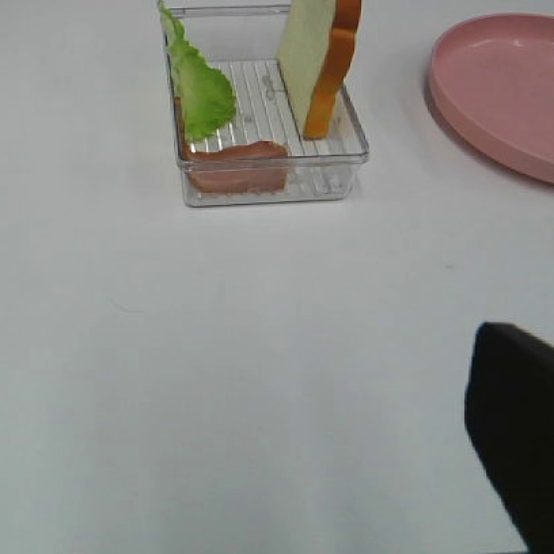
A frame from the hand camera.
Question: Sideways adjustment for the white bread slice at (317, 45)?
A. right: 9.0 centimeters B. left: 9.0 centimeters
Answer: A. right: 9.0 centimeters

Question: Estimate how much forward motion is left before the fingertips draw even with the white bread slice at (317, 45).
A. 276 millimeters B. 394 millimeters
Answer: B. 394 millimeters

